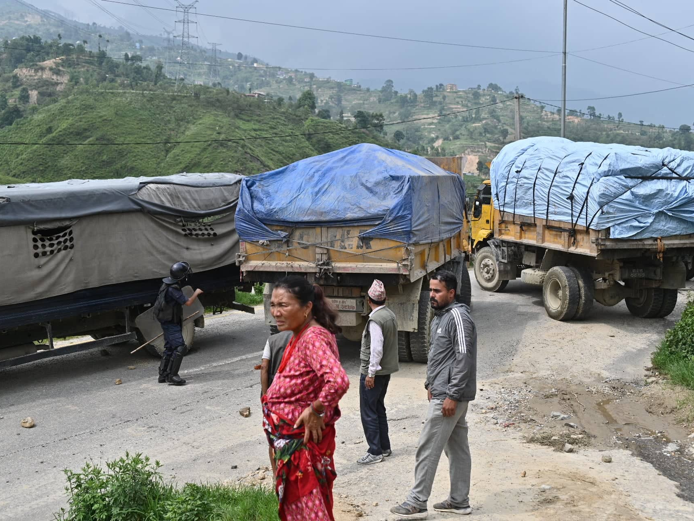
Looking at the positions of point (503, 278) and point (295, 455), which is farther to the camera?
point (503, 278)

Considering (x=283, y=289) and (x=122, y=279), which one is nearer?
(x=283, y=289)

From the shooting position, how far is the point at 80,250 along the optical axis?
1002 cm

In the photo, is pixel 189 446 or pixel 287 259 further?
pixel 287 259

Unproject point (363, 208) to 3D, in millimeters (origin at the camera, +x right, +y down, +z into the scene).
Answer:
(218, -683, 9498)

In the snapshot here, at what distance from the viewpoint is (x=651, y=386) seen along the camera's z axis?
895 cm

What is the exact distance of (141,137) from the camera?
51.9m

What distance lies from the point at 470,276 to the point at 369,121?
4760 centimetres

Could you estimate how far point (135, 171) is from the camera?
46486mm

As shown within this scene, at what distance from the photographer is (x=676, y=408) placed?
312 inches

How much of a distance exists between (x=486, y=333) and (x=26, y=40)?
259 ft

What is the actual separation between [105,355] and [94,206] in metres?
2.63

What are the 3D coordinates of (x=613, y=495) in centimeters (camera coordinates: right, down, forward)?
(201, 177, 546)

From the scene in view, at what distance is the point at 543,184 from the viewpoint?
42.6 ft

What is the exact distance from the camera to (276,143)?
179 feet

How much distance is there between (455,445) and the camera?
5.22m

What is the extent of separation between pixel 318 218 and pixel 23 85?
209 feet

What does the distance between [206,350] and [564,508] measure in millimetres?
7557

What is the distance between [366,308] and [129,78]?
66.9 metres

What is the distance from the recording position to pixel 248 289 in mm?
11849

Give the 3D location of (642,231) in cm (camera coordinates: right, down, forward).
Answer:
(468, -46, 1145)

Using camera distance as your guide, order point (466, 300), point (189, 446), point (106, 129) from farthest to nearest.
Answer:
point (106, 129) > point (466, 300) > point (189, 446)

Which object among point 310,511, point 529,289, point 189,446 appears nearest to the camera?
point 310,511
